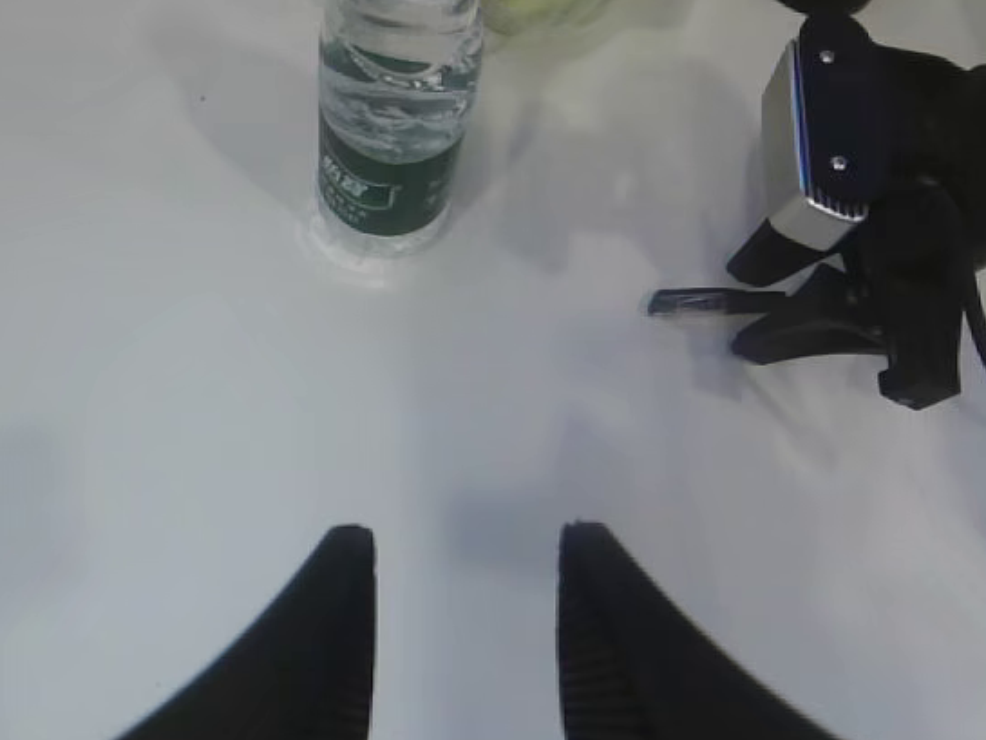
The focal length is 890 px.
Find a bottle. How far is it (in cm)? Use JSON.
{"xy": [402, 40], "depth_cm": 28.6}
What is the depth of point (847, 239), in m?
0.307
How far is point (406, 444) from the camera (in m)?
0.373
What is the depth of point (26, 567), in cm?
33.2
